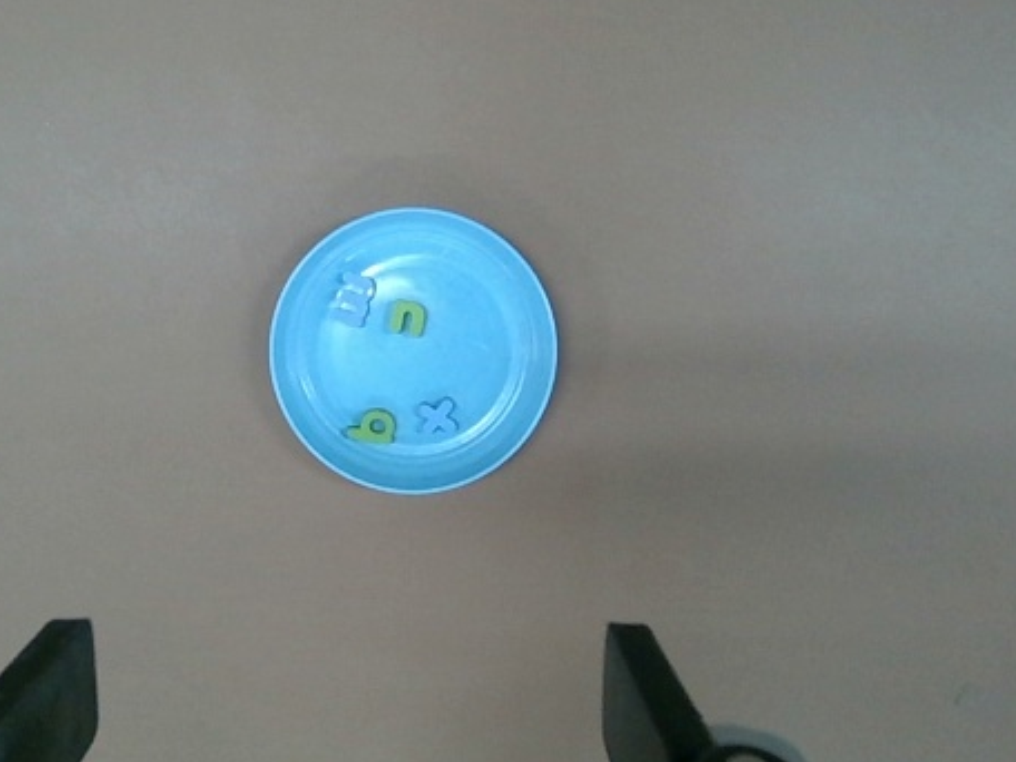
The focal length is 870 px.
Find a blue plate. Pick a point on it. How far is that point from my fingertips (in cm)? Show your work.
Where the fingertips would meet: pixel (349, 672), depth ≈ 16.4 cm
Blue plate: pixel (413, 324), depth ≈ 61.8 cm
Forward = object depth − fingertip depth = 61.8 − 16.4 = 45.4 cm
Right of the fingertips ≈ 1.7 cm
Down from the fingertips ≈ -7.8 cm
Total distance = √(forward² + right² + down²) = √(45.4² + 1.7² + (-7.8)²) = 46.1 cm
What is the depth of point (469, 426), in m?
0.623
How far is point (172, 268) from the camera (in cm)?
62.1
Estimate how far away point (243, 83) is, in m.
0.609
